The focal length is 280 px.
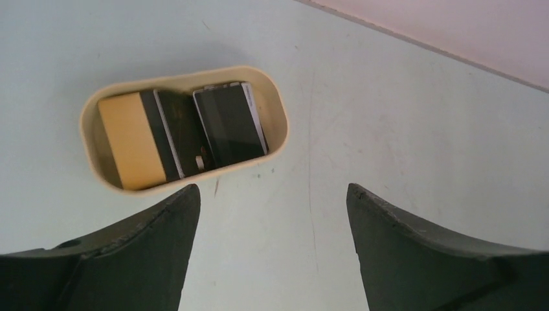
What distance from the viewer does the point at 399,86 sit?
1.386 ft

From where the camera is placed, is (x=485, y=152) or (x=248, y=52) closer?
(x=248, y=52)

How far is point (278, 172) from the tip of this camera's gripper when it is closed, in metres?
0.181

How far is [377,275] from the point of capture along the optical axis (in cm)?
10.5

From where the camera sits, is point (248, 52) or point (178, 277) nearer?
point (178, 277)

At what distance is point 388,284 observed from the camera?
0.096 metres

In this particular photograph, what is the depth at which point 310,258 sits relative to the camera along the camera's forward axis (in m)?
0.326

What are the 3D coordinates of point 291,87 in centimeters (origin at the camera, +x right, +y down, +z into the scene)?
(2.0, -8.9, 35.7)

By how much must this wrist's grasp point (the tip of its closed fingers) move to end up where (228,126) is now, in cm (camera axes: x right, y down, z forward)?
(-4.8, -4.9, 14.8)

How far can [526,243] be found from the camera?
46.7cm

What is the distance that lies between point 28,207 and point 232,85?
0.720 feet

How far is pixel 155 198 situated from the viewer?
0.279 meters

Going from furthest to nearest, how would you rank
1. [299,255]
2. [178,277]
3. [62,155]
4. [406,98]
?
1. [406,98]
2. [299,255]
3. [62,155]
4. [178,277]

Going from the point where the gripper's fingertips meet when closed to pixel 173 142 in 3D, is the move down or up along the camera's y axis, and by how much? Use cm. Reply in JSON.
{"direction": "up", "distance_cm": 3.1}

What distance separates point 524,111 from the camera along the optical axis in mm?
528

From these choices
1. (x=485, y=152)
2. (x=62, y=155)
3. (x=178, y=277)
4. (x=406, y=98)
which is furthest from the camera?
(x=485, y=152)

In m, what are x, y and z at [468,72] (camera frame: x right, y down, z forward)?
(0.341, -0.148, 0.488)

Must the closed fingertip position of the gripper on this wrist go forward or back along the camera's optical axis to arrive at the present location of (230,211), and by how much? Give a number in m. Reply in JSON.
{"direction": "forward", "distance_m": 0.153}

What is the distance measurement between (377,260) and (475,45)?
513 mm

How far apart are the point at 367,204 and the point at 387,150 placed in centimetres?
30.2

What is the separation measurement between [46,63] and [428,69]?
0.509 meters

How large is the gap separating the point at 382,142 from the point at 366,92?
0.076 metres

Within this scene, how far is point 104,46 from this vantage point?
0.286 meters

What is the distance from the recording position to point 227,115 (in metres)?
0.299

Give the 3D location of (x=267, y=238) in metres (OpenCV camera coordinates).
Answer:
(-0.009, 0.092, 0.312)

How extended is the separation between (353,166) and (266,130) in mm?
130
